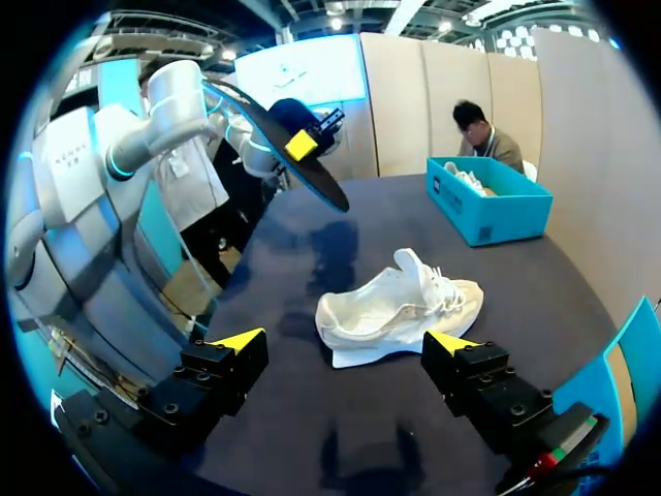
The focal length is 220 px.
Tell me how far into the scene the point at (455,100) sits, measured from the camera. Close to 1659 mm.
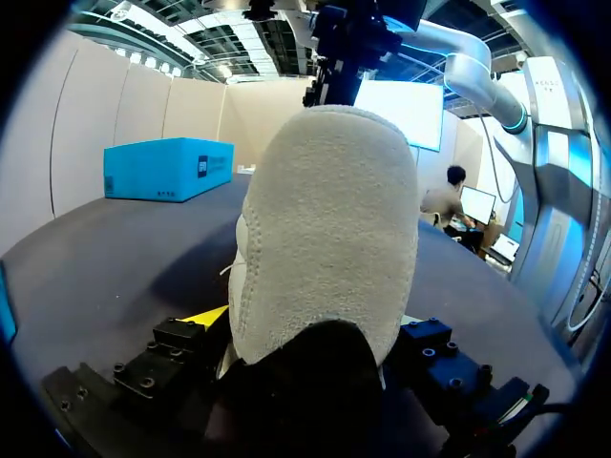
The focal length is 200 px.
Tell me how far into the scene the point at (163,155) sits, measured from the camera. Close to 330 mm.
